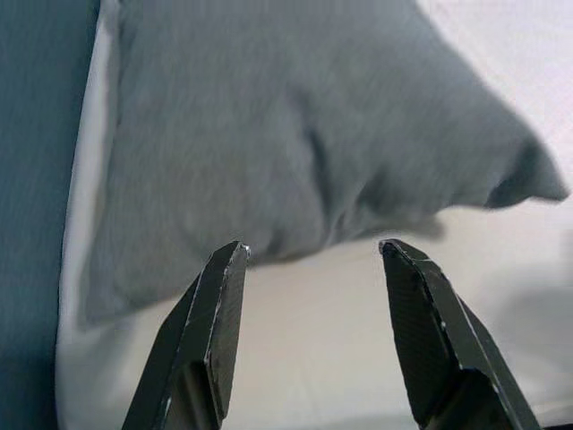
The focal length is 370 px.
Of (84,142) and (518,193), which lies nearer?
(518,193)

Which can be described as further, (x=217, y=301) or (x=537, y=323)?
(x=537, y=323)

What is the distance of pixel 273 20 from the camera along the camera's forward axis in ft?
0.71

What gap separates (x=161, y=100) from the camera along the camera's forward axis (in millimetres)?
208

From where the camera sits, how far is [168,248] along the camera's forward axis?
186mm

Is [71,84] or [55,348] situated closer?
[55,348]

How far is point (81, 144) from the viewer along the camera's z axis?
330mm

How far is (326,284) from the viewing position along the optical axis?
245mm

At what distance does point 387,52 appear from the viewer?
0.20 m

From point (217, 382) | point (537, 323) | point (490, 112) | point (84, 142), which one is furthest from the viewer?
point (84, 142)

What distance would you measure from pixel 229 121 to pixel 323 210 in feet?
0.22

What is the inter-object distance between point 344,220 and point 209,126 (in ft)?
0.29

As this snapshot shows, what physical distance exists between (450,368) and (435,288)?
1.9 centimetres

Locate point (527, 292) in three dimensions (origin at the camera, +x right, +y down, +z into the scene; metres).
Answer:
(0.163, 0.053, 0.249)

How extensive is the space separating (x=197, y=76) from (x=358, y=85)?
0.302 ft

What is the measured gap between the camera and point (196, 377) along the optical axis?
0.07 m

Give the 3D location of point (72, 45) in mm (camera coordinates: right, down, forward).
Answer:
(-233, -182, 386)

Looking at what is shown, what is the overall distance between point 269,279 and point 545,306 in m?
0.19

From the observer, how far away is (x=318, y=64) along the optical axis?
7.66 inches

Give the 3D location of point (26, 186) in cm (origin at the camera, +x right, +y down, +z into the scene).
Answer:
(-20.0, -2.2, 27.4)

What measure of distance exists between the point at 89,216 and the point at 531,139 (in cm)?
30.3

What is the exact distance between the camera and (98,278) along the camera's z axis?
0.20 metres

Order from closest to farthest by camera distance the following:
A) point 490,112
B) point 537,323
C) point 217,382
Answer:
point 217,382
point 490,112
point 537,323
